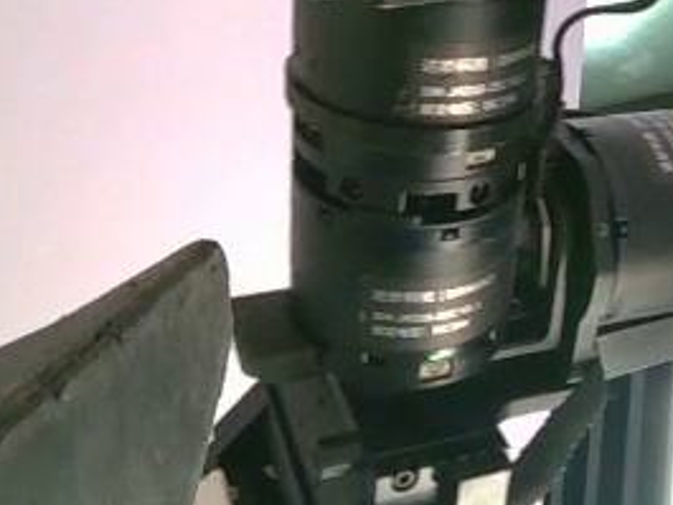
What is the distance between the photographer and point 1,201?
735mm

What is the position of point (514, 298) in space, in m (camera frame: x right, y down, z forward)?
(0.048, 0.012, 0.267)

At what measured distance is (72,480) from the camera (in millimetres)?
103

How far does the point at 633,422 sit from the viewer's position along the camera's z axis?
238.4 cm

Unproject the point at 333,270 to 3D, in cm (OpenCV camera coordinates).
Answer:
(0.0, 0.4, 23.3)

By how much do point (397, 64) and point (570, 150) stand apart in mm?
68

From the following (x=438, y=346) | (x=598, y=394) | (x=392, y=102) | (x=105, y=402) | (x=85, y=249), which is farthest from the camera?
(x=85, y=249)

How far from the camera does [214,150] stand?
79.1 cm

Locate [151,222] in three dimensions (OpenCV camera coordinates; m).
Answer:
(-0.135, -0.025, 0.774)

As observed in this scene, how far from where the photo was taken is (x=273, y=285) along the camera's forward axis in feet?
2.655

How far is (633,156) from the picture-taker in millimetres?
247

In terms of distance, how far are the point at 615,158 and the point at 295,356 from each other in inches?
3.70

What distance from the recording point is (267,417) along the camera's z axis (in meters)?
0.287

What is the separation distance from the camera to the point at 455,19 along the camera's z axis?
0.190m

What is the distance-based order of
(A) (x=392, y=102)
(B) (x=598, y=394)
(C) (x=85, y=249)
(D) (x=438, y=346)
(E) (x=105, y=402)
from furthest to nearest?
(C) (x=85, y=249), (B) (x=598, y=394), (D) (x=438, y=346), (A) (x=392, y=102), (E) (x=105, y=402)

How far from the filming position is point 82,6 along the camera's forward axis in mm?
752

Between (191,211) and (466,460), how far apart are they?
561 mm

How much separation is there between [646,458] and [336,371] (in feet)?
7.564

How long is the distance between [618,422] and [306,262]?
234.5 centimetres

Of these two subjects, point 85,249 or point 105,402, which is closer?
point 105,402

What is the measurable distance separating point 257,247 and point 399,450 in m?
0.564

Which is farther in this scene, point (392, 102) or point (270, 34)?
point (270, 34)

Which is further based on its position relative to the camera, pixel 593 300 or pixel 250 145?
pixel 250 145
